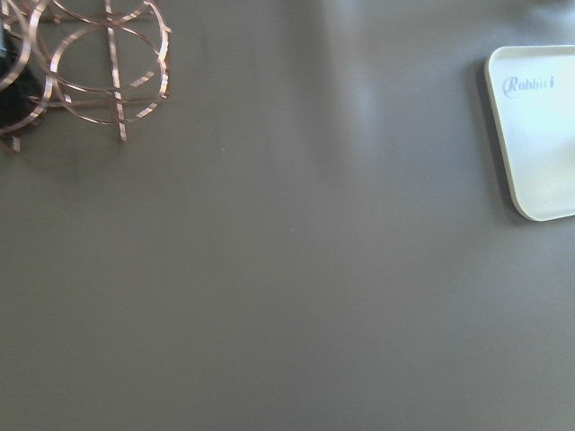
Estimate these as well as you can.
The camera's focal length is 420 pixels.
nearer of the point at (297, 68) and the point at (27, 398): the point at (27, 398)
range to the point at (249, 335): 401 millimetres
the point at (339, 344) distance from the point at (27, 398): 281 millimetres
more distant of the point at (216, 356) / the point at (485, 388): the point at (485, 388)
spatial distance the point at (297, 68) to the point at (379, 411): 371 millimetres
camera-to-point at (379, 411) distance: 426 millimetres
